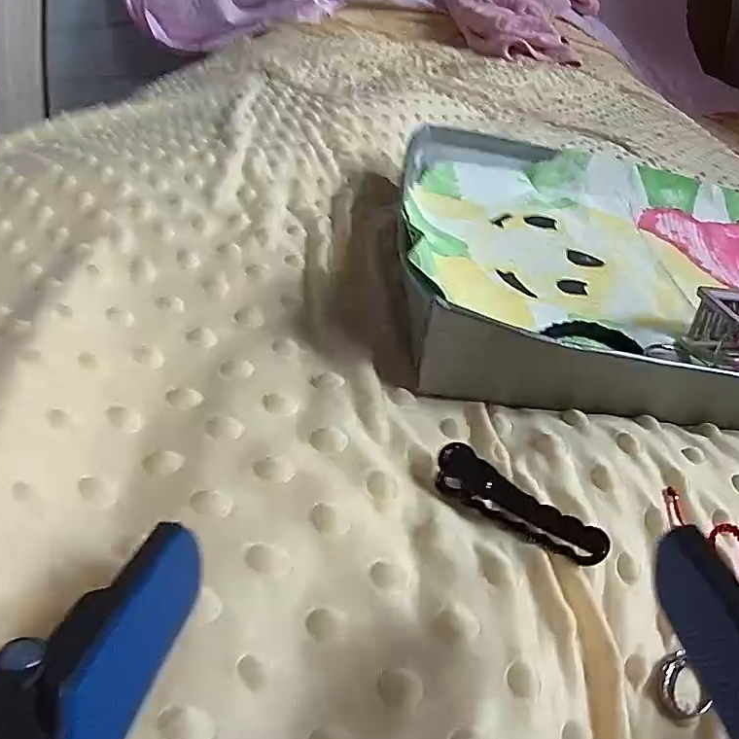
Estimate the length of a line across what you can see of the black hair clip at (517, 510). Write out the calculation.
Actual size ≈ 5.5 cm
Edge pixels: (436, 459), (599, 562)
Apparent size = √((599 - 436)² + (562 - 459)²) = 193 px
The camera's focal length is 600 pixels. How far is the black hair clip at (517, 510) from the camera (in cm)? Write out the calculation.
Distance = focal length × actual size / apparent size = 600 × 5.5 / 193 = 17.1 cm
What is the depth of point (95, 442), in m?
0.144
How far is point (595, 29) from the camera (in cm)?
119.6
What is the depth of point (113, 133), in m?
0.330
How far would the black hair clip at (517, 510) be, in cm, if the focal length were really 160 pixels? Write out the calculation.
Distance = focal length × actual size / apparent size = 160 × 5.5 / 193 = 4.6 cm
